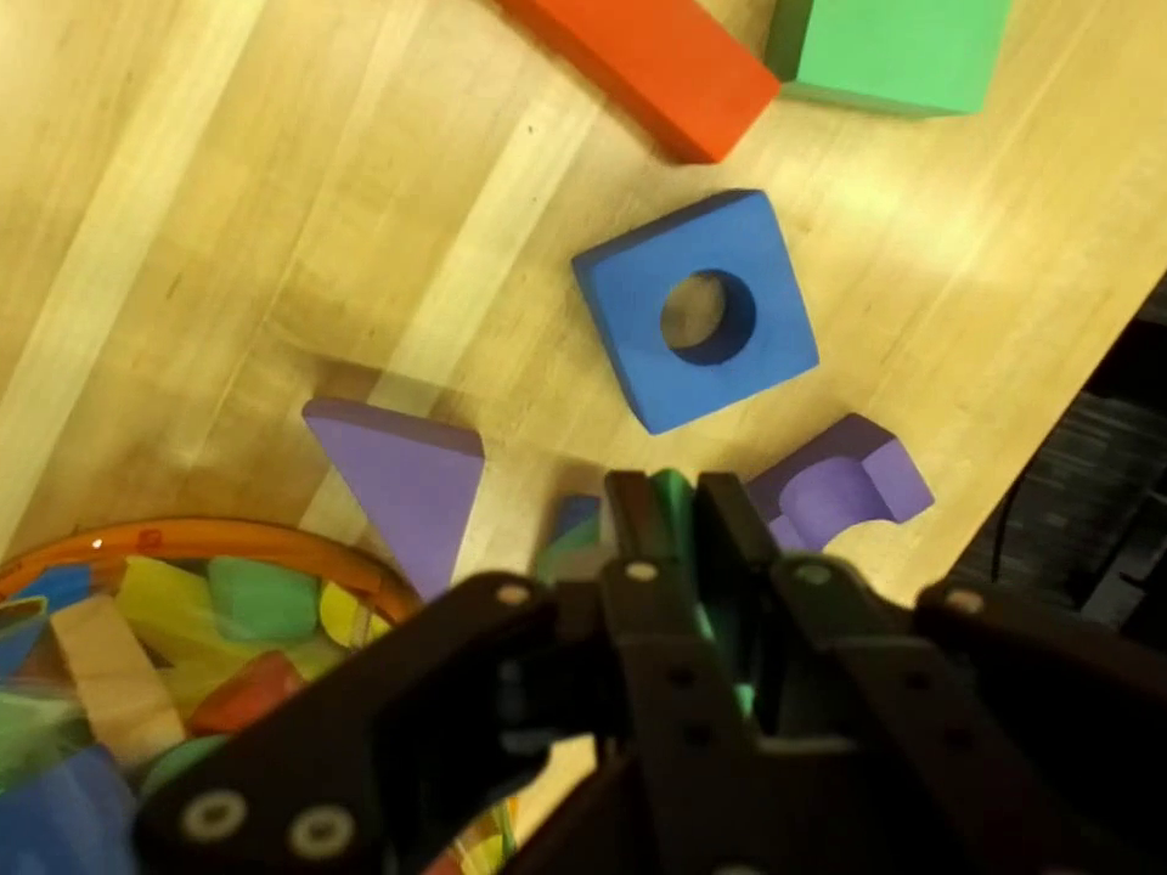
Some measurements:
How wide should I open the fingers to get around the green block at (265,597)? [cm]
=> 4.1 cm
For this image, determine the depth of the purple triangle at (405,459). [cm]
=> 36.2 cm
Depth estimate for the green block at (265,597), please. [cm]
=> 35.6 cm
